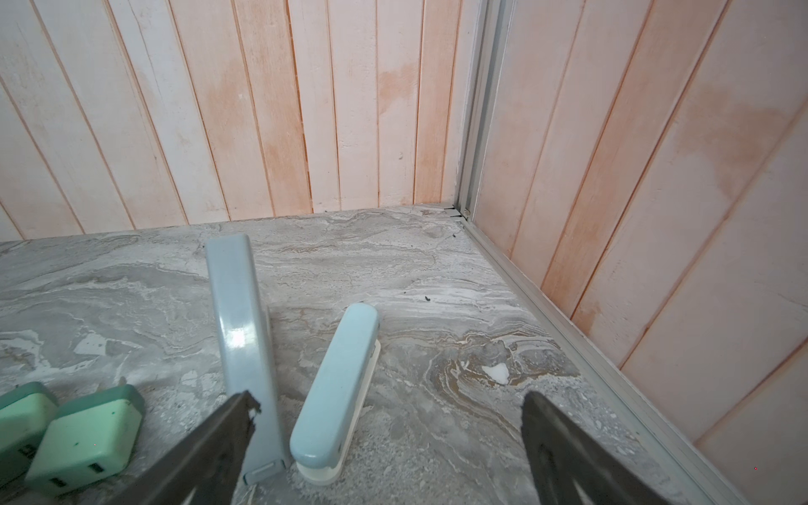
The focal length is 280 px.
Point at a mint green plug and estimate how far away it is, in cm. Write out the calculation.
Pixel: (88, 440)
Opposite edges: (69, 401), (98, 480)
Size in pixels = √((98 − 69)² + (480 − 401)²) = 84 px
Real size ≈ 5.3 cm
Depth = focal length × real size ÷ size in pixels = 280 × 5.3 ÷ 84 = 17.7 cm
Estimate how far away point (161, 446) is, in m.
0.19
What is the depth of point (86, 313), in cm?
29.0
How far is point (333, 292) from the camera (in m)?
0.32
